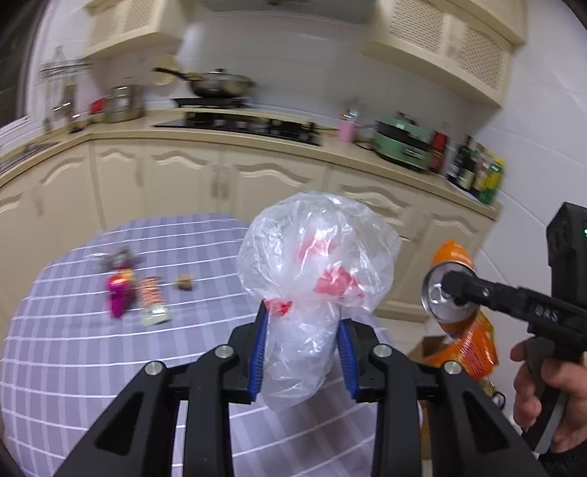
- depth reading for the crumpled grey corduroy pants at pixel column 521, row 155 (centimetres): Not in this picture.
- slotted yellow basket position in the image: Not in view.
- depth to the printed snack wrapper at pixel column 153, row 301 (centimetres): 25.0
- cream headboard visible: N.
